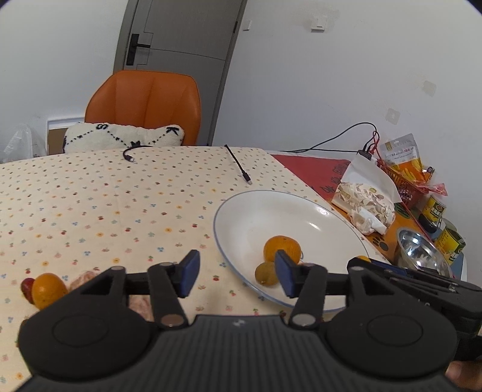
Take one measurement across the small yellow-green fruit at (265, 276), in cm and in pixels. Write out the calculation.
Actual size ≈ 2.5 cm
Endpoints: (262, 262), (268, 286)
Size in the image = √((268 - 262)² + (286 - 262)²) = 25 px
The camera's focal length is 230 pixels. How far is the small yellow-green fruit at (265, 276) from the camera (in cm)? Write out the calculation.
Distance = focal length × actual size / size in the image = 230 × 2.5 / 25 = 23.0 cm
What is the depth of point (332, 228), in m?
0.318
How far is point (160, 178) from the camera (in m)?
0.375
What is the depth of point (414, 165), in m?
0.586
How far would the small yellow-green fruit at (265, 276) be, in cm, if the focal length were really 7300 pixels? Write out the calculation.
Distance = focal length × actual size / size in the image = 7300 × 2.5 / 25 = 730.0 cm
